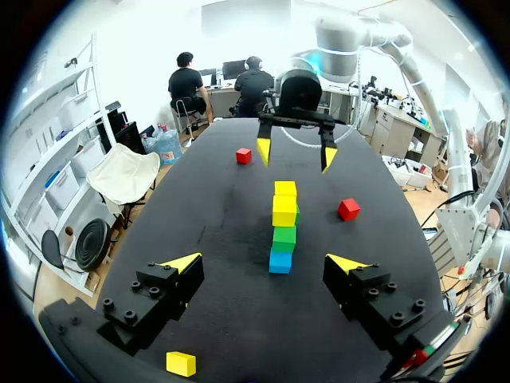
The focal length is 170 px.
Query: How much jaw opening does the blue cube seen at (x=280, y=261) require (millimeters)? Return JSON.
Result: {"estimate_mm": 30}
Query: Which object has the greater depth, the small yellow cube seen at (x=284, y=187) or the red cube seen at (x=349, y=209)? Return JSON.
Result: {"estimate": "red cube"}
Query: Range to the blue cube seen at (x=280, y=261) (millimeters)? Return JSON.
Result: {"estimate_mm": 220}
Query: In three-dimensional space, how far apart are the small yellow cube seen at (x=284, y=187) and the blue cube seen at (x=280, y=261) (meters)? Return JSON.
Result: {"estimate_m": 0.105}
